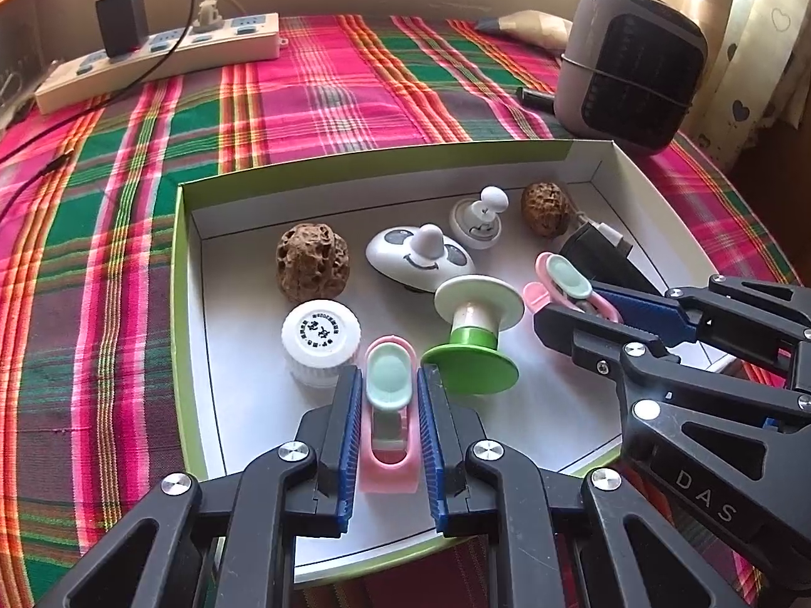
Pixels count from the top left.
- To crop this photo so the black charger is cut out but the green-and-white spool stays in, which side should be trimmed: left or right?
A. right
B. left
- B.
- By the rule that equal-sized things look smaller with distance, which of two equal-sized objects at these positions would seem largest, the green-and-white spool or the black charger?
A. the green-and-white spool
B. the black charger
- A.
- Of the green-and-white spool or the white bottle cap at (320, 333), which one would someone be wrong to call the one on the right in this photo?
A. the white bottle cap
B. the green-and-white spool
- A.
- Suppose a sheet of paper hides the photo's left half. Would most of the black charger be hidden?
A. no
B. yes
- B.
